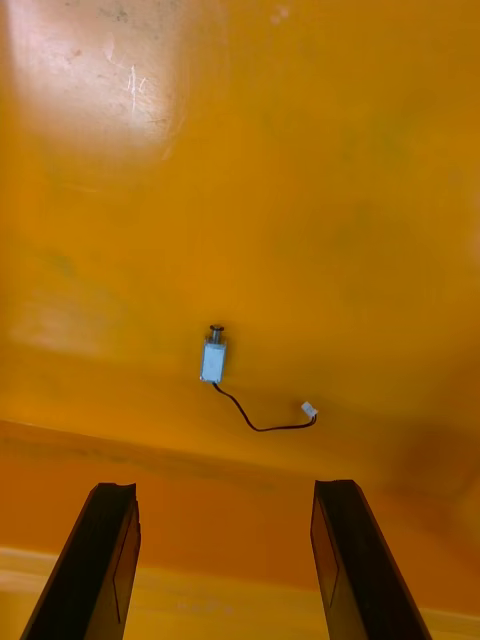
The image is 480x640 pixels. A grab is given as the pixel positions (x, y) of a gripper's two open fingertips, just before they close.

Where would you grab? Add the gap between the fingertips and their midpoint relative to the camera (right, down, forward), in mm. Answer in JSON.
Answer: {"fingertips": [[181, 344], [247, 357]], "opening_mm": 34, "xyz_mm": [-8, 20, 197]}

